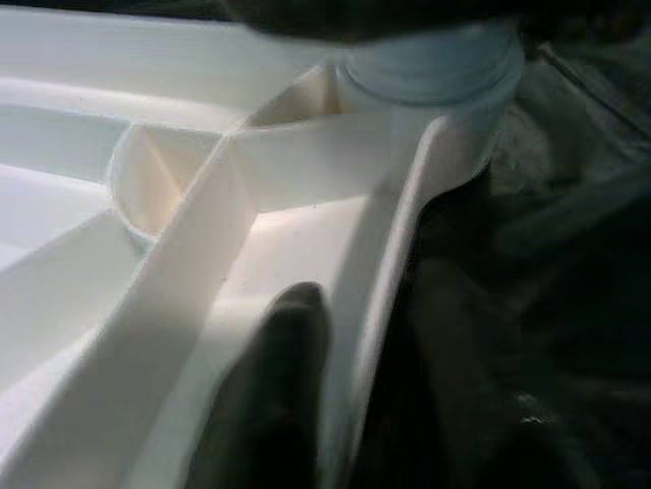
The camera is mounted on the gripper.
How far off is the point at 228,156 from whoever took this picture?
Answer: Approximately 12.2cm.
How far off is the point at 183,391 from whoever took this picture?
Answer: Approximately 9.7cm.
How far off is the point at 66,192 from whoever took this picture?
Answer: Approximately 16.2cm.
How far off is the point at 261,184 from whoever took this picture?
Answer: Approximately 13.1cm.
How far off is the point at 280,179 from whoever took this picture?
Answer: Approximately 13.1cm.
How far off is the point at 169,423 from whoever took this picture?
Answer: Approximately 9.1cm.
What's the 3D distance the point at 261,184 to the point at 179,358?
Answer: About 5.7cm apart.
